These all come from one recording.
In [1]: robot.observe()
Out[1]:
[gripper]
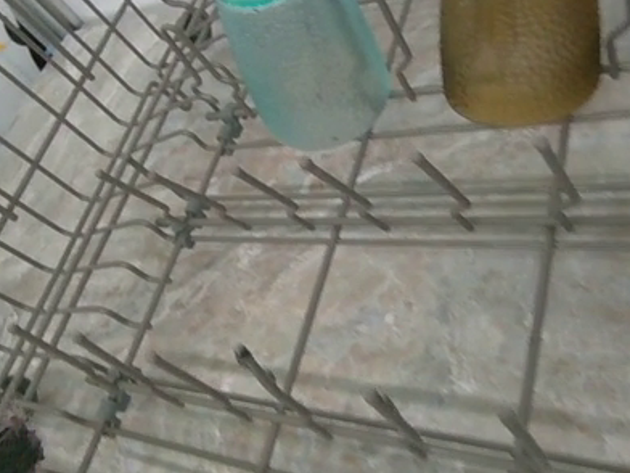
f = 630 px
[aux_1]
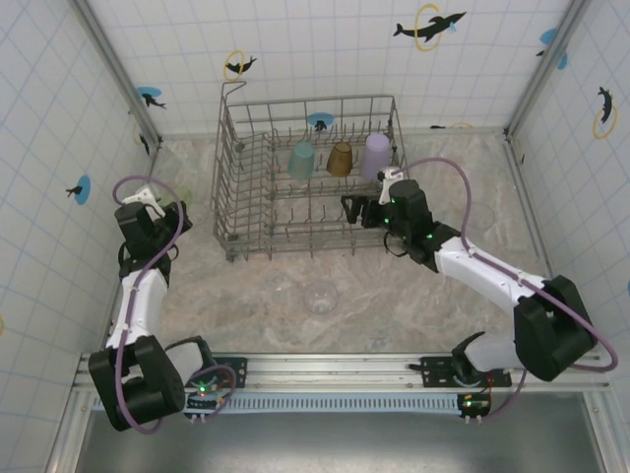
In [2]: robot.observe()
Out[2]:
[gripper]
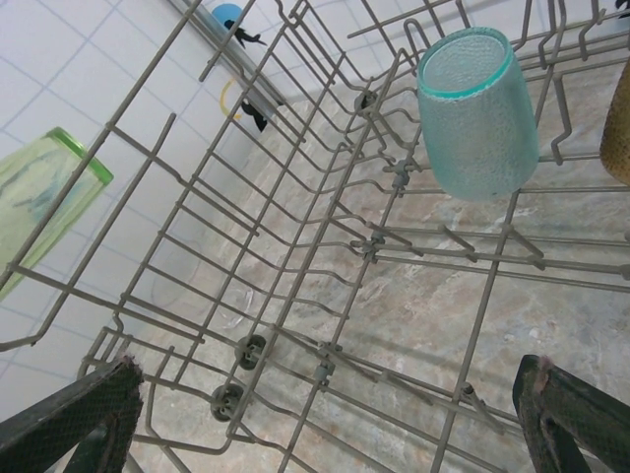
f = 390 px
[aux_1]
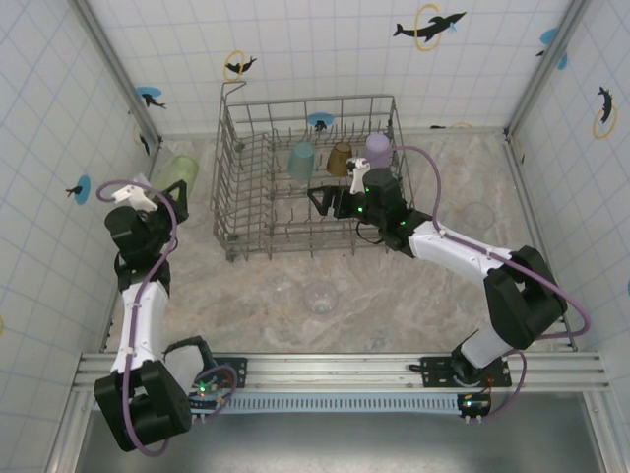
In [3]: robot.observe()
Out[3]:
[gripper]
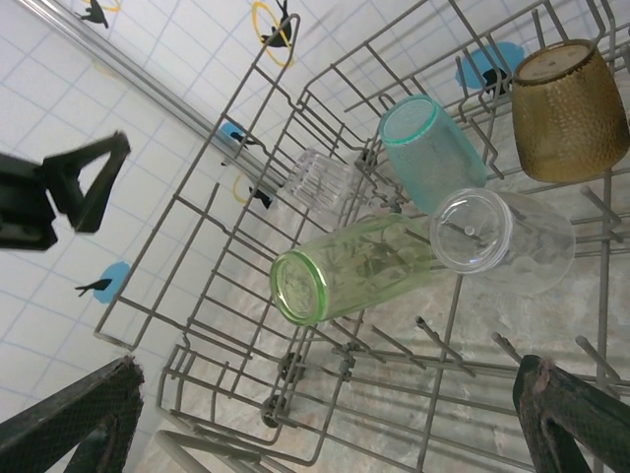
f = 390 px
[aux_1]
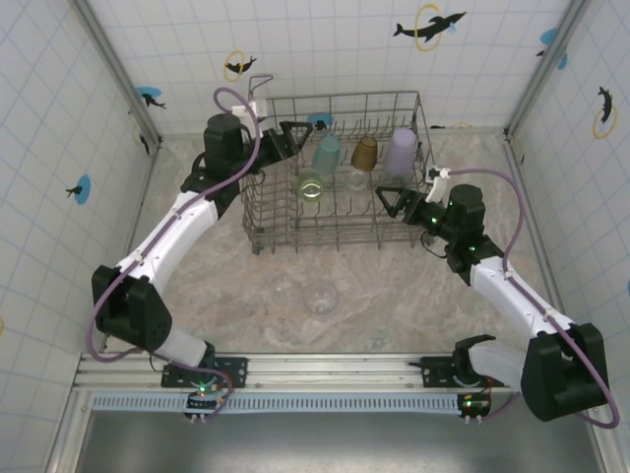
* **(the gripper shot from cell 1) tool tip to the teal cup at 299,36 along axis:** 22.5cm
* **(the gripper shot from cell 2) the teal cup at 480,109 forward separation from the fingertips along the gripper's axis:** 16.0cm
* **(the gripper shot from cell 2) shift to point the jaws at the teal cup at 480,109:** 8.8cm right and 4.3cm up
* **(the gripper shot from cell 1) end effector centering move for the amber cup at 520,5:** 7.0cm right and 4.2cm up
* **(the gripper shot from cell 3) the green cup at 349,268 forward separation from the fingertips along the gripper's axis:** 19.0cm
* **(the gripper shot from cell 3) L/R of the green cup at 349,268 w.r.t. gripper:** right
